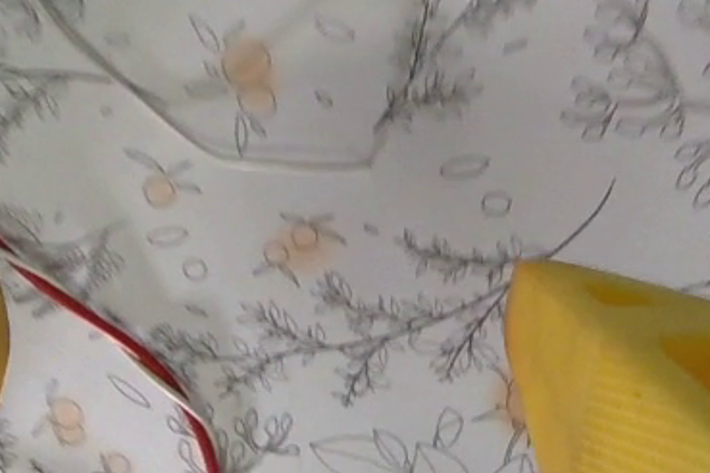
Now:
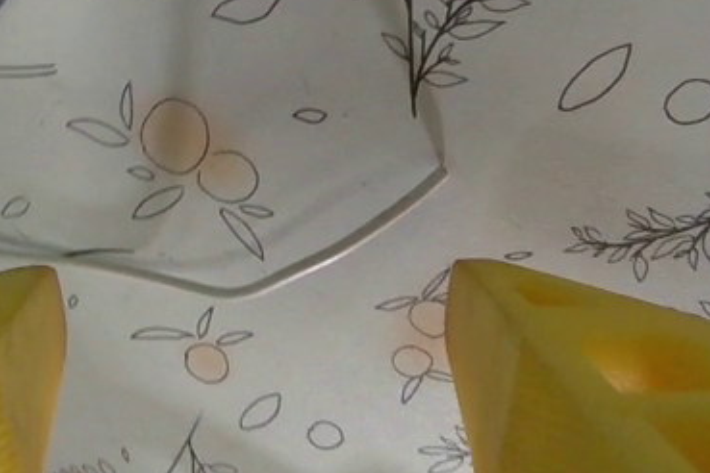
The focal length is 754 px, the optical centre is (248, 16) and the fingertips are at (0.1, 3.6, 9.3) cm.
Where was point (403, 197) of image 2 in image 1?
[339, 163]
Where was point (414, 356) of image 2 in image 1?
[279, 251]
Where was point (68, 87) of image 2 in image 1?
[207, 1]
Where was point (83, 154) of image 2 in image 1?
[185, 38]
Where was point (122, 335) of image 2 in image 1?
[121, 146]
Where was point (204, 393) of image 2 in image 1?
[141, 207]
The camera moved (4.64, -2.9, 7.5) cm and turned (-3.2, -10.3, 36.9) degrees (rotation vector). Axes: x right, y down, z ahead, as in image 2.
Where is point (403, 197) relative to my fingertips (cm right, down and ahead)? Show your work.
Same point in image 1: (339, 163)
Lens distortion: small
Without the rotation = (339, 163) rotated by (3.2, 10.3, -36.9) degrees = (532, -2)
Shift in y = -2 - 197 = -199 px
Pixels from centre = -2 - 16 = -18 px
Depth = (focal length * move down - pixels from centre * move ahead) / shift = (754 * (-2.9) - (-18) * 7.5) / (-199) = (-2186.6 - (-135)) / (-199) = -2051.6 / (-199) = 10.3 cm
Right of the camera = (x - centre x) * depth / focal length = (403 - 248) * 10.3 / 754 = 2.1 cm
Down from the camera = (y - centre y) * depth / focal length = (197 - 16) * 10.3 / 754 = 2.5 cm
Offset = (right, down, depth) - fingertips = (2.1, 2.5, 10.3) - (0.1, 3.6, 9.3) = (2.0, -1.1, 1.0) cm
Is that point where the fingertips would close? maybe
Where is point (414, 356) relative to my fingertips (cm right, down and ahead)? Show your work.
Same point in image 1: (279, 251)
Lens distortion: small
Without the rotation = (279, 251) rotated by (3.2, 10.3, -36.9) degrees = (534, 107)
Shift in y = 107 - 356 = -249 px
Pixels from centre = 107 - 16 = 91 px
Depth = (focal length * move down - pixels from centre * move ahead) / shift = (754 * (-2.9) - 91 * 7.5) / (-249) = (-2186.6 - 682.5) / (-249) = -2869.1 / (-249) = 11.5 cm
Right of the camera = (x - centre x) * depth / focal length = (414 - 248) * 11.5 / 754 = 2.5 cm
Down from the camera = (y - centre y) * depth / focal length = (356 - 16) * 11.5 / 754 = 5.2 cm
Offset = (right, down, depth) - fingertips = (2.5, 5.2, 11.5) - (0.1, 3.6, 9.3) = (2.4, 1.6, 2.2) cm
Is that point where the fingertips would close? no
